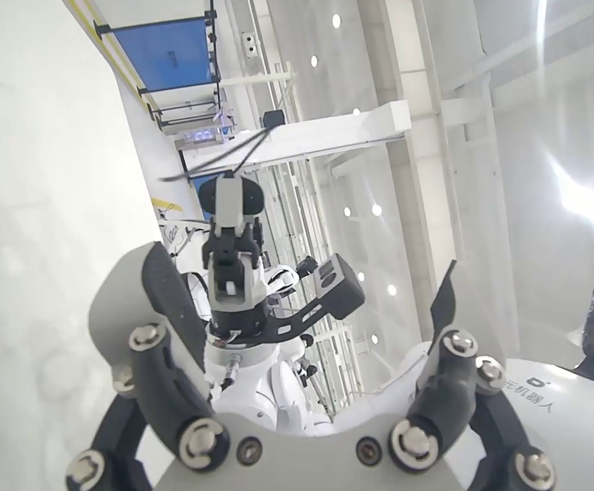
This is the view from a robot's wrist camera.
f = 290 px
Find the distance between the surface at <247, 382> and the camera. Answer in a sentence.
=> The camera is separated from the surface at <247, 382> by 10.9 inches.
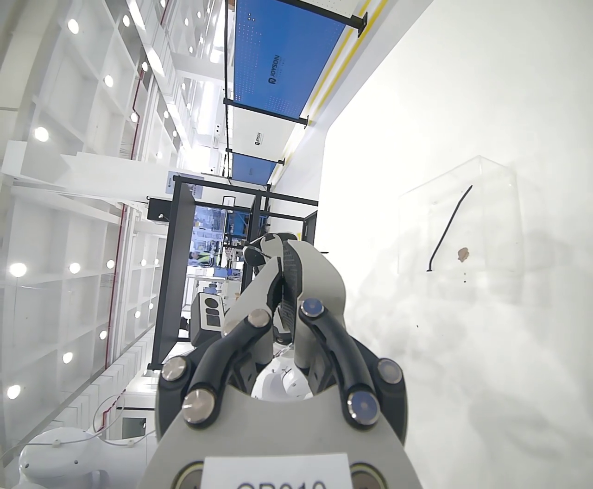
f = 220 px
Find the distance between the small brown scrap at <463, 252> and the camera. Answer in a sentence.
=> The camera is separated from the small brown scrap at <463, 252> by 8.4 inches.
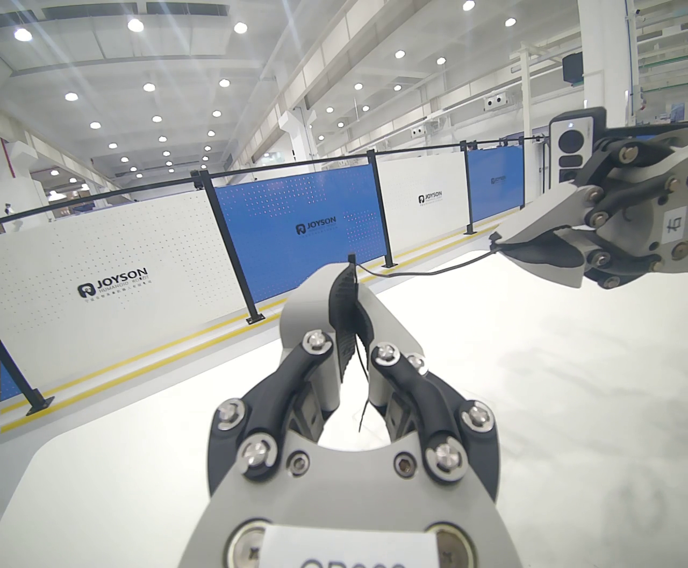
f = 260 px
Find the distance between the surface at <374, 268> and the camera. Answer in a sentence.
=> The camera is separated from the surface at <374, 268> by 106.2 inches.
